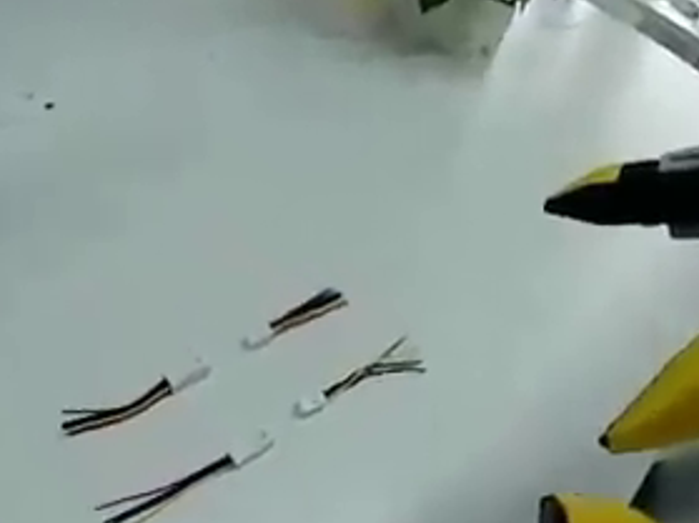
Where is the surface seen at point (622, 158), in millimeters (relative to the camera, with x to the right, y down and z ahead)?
(386, -138, 654)

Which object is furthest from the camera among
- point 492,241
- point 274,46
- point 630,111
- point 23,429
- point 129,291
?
point 630,111

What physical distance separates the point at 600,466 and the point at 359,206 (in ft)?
0.917

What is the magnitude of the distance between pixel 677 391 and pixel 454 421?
19.5 cm

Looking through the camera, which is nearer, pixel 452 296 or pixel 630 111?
pixel 452 296

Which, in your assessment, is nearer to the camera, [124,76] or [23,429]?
[23,429]

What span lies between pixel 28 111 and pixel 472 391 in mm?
474

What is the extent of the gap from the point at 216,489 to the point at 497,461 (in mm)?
168

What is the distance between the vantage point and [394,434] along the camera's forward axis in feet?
0.977

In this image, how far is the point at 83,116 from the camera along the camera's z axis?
0.451m

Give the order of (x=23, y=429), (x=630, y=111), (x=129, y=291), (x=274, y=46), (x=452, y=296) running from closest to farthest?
(x=23, y=429)
(x=129, y=291)
(x=452, y=296)
(x=274, y=46)
(x=630, y=111)

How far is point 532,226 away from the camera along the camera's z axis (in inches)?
18.94

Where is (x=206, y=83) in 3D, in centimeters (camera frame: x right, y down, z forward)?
(-15.2, -19.6, 53.8)

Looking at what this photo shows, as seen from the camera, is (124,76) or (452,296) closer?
(452,296)

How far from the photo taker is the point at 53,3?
657 mm

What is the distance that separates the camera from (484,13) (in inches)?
26.95

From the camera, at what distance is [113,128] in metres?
0.446

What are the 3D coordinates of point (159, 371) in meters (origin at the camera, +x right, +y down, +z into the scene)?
(-0.109, 0.065, 0.288)

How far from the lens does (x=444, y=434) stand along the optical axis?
30.5 centimetres

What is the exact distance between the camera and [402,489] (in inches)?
10.78

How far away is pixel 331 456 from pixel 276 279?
0.134m

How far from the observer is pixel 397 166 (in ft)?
1.634

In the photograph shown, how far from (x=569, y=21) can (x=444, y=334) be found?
1.261 meters
